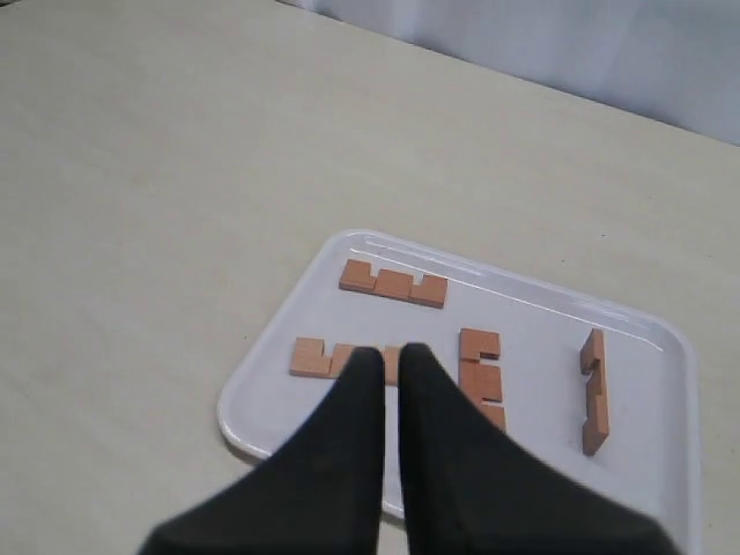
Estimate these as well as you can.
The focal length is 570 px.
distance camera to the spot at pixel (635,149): 57.2 centimetres
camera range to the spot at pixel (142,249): 41.8 centimetres
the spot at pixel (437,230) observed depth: 45.6 centimetres
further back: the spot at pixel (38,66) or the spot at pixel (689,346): the spot at pixel (38,66)
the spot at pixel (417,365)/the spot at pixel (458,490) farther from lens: the spot at pixel (417,365)
